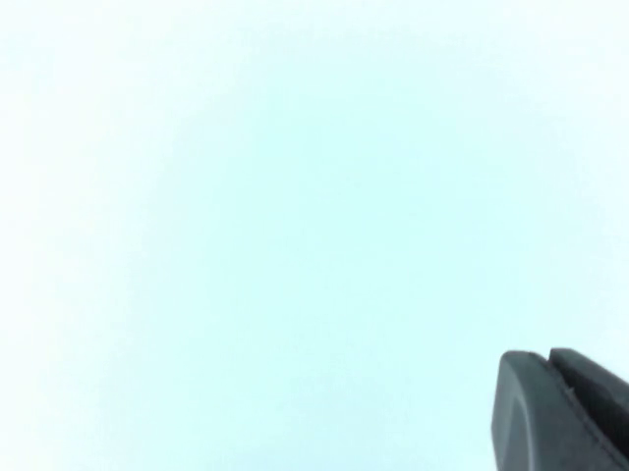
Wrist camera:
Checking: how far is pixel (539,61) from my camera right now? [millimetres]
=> Approximately 329 millimetres.
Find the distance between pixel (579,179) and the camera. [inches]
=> That's 13.1 inches.
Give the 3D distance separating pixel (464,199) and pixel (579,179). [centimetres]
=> About 6.4 centimetres apart.
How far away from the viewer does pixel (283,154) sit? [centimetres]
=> Pixel (283,154) sits about 34.0 centimetres away.
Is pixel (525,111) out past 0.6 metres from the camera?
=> No.
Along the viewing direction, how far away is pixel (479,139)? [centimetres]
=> The camera is 33.3 centimetres from pixel (479,139).
